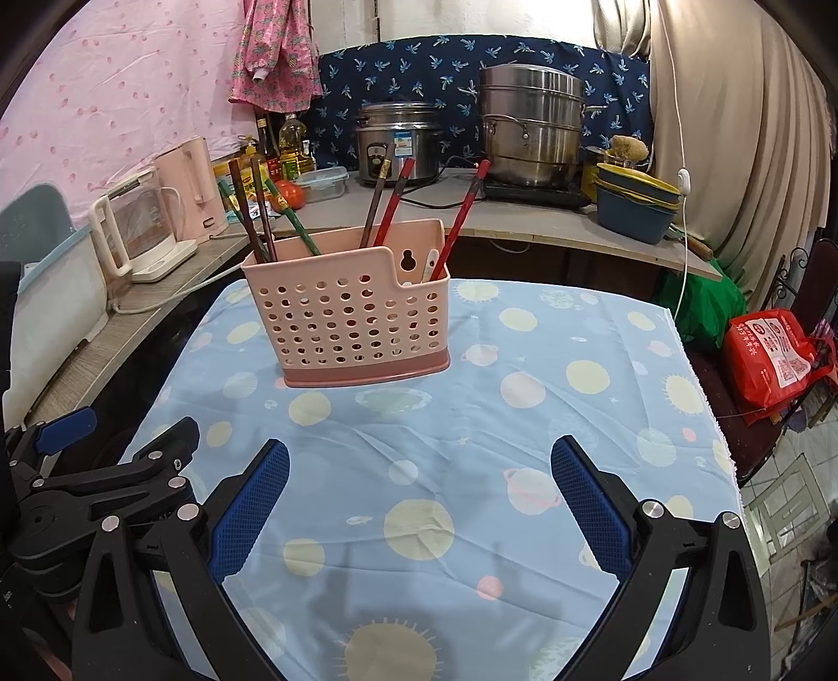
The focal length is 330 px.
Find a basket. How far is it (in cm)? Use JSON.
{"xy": [350, 315], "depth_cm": 28.3}
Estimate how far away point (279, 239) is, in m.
0.654
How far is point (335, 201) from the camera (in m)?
0.778
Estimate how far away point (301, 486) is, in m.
0.246
